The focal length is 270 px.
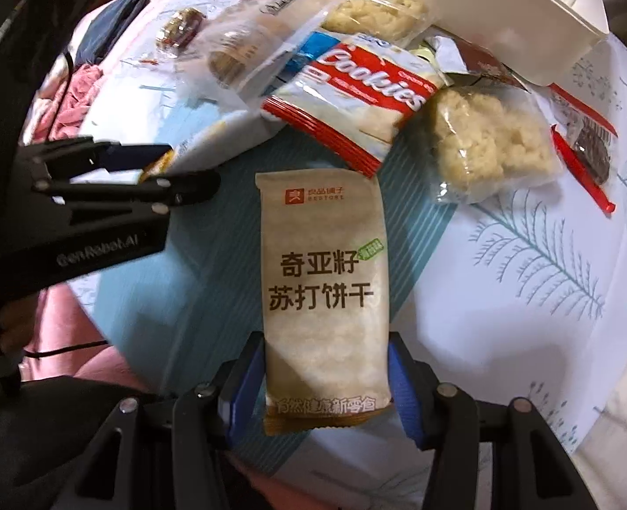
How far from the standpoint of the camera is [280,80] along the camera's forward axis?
0.158 meters

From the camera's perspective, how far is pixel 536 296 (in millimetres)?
123

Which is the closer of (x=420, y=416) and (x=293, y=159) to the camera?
(x=420, y=416)

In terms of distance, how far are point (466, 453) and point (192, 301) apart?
0.176m

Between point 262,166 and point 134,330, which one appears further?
point 134,330

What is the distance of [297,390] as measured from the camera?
0.102 m

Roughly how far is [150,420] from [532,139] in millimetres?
210

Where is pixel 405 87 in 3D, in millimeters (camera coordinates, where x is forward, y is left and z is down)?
(105, -42, -80)

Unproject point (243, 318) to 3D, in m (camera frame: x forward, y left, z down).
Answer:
(0.162, 0.044, 0.040)

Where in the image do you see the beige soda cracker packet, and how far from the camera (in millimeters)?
(324, 299), 107 millimeters

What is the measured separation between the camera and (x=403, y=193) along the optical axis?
144mm

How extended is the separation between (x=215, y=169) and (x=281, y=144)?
0.047 metres

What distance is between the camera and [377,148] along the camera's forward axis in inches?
4.11

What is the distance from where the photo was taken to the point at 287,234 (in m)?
0.110

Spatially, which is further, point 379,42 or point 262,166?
point 262,166

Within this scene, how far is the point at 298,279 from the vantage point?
0.356 feet

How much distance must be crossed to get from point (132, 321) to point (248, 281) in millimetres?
121

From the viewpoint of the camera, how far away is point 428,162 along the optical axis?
14.1 cm

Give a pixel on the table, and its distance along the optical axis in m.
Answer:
[544,299], 0.121 m
